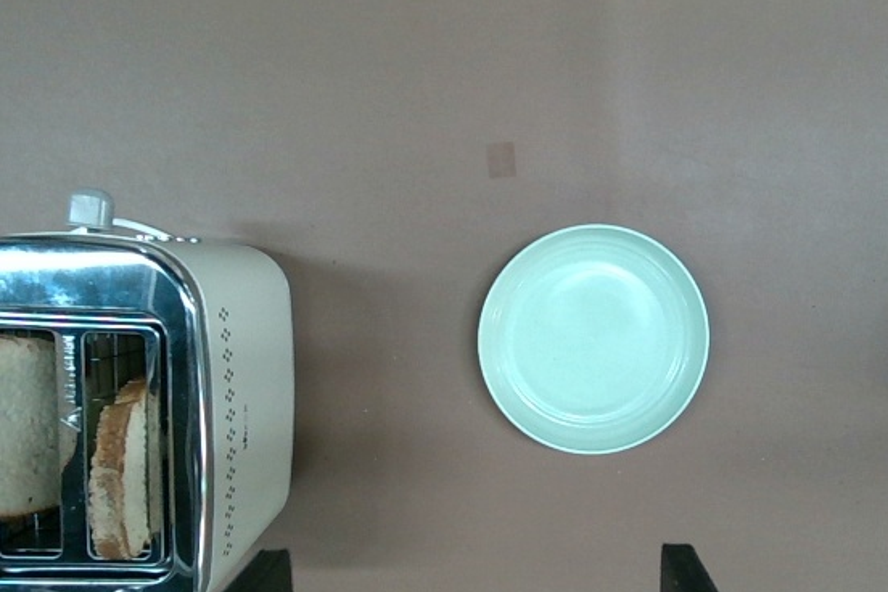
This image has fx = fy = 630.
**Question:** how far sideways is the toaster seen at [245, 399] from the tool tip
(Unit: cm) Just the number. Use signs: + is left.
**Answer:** 17.8

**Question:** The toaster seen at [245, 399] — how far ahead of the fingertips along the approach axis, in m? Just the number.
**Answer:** 0.260

